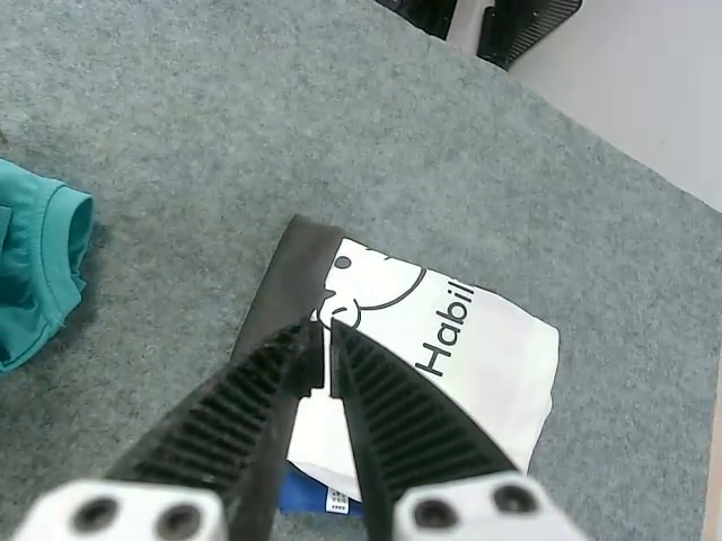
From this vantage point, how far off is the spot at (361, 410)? 10.0 cm.
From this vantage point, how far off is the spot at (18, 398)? 28.3 cm.
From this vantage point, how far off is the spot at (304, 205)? 36.1 cm.
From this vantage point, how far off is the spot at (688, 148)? 74.6 cm.
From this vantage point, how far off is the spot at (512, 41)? 113.7 cm.
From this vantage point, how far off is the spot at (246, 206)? 34.7 cm.
